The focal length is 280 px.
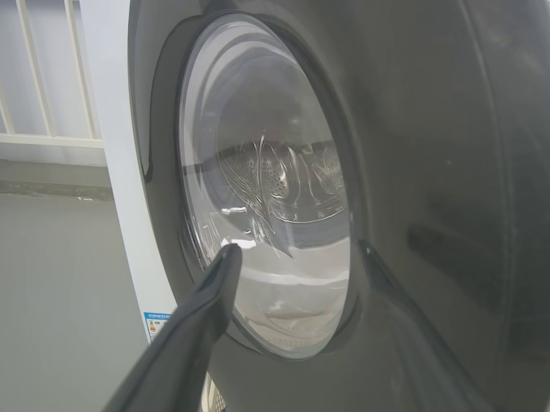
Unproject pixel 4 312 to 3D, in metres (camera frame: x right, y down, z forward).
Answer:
(-0.632, 0.250, 0.702)

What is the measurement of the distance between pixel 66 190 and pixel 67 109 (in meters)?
0.322

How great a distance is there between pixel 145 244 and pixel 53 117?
1.029 metres

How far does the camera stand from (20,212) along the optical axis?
1.118 m

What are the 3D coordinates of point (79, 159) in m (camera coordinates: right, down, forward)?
(-0.851, -0.205, 1.307)

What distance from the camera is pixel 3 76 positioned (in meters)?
1.088

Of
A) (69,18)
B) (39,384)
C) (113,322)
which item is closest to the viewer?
(39,384)

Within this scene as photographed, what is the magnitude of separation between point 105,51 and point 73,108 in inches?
39.14

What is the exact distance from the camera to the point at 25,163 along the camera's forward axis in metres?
1.312

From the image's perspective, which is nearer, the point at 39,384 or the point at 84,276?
the point at 39,384

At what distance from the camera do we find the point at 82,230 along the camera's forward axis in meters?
1.037

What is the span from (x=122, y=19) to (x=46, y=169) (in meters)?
1.261

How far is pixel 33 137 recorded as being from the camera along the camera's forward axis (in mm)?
1202

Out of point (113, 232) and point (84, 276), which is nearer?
point (84, 276)

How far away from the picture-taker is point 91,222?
109.1cm

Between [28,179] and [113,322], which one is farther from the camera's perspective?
[28,179]

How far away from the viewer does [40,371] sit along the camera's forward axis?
57.8 cm

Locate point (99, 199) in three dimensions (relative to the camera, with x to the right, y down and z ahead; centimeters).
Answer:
(-73.3, -2.6, 126.1)

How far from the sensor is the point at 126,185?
449 millimetres

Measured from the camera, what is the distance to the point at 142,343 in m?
0.639

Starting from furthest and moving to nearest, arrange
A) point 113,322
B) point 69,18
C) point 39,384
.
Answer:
1. point 69,18
2. point 113,322
3. point 39,384

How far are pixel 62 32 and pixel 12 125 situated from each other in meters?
0.438

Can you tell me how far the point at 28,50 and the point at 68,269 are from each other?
0.824 m
